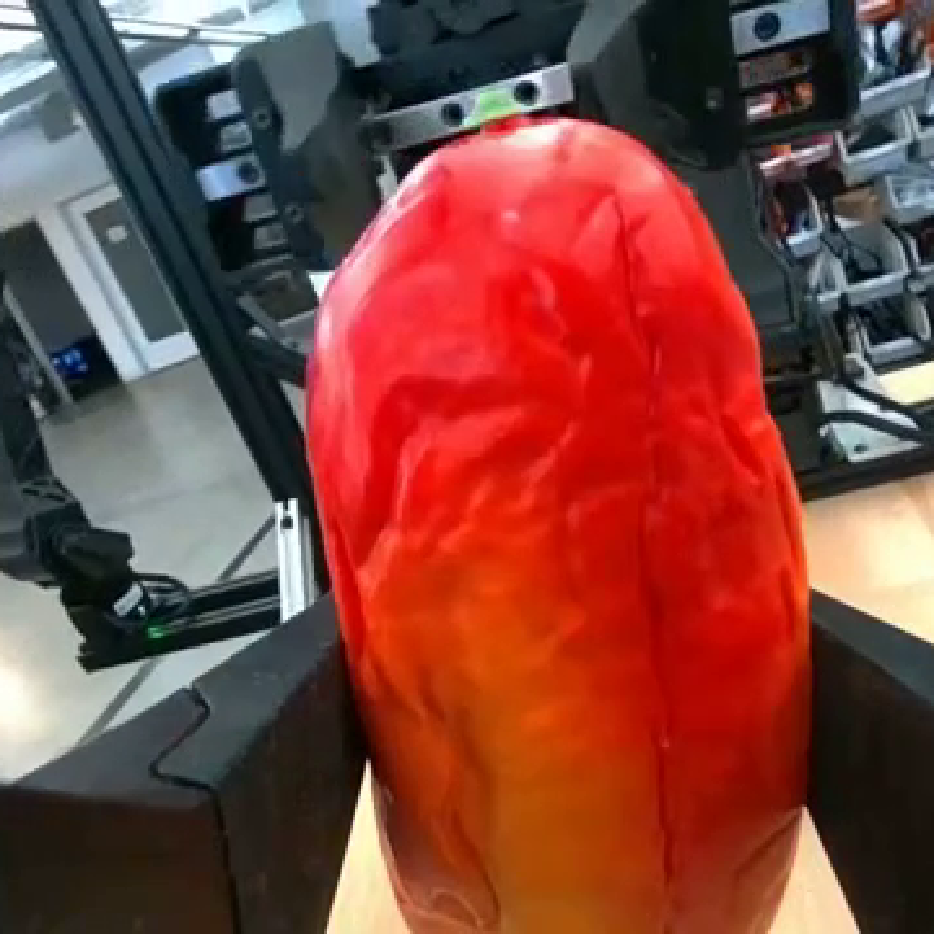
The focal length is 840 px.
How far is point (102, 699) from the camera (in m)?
2.620
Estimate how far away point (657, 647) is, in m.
0.075
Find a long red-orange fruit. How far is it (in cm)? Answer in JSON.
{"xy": [559, 494], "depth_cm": 7.2}
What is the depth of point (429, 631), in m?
0.077
